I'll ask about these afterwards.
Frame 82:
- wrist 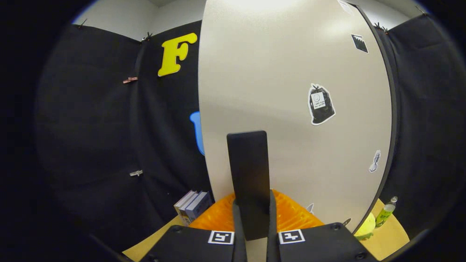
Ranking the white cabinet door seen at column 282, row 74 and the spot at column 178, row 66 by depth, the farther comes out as the spot at column 178, row 66.
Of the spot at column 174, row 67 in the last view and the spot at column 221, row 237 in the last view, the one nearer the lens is the spot at column 221, row 237 in the last view.
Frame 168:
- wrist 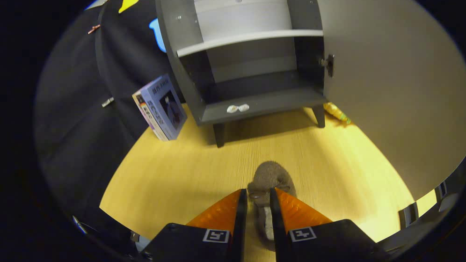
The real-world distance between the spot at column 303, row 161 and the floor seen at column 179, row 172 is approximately 338 millimeters.
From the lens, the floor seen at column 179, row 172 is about 413 millimeters away.
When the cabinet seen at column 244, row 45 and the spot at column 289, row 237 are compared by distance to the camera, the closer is the spot at column 289, row 237.
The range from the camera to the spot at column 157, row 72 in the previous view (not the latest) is 810 millimeters.
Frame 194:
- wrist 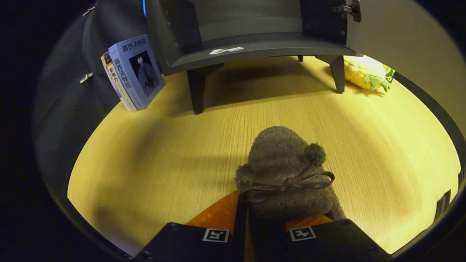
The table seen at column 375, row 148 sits 158 millimeters from the camera.
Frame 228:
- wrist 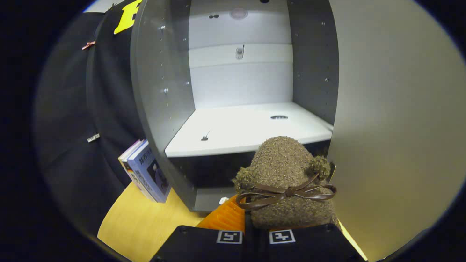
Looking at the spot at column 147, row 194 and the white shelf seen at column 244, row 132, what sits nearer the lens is the white shelf seen at column 244, row 132.
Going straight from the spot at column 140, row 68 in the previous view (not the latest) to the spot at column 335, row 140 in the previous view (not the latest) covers 502 millimeters.
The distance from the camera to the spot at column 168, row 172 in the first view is 879 millimeters.
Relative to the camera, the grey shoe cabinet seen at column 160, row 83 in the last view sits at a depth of 259 millimeters.
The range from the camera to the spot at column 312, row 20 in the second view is 264 millimeters.
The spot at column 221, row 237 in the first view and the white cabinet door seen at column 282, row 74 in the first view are 167 millimeters apart.
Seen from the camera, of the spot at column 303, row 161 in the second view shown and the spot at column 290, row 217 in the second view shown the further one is the spot at column 303, row 161 in the second view shown.
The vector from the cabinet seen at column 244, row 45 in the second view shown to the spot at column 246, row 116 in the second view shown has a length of 343 millimeters.
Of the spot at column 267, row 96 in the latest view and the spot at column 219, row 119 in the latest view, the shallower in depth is the spot at column 219, row 119 in the latest view.
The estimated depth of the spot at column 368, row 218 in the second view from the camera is 163 millimeters.
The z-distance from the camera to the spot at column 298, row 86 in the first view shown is 146 millimeters.
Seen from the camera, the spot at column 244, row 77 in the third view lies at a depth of 381 millimeters.
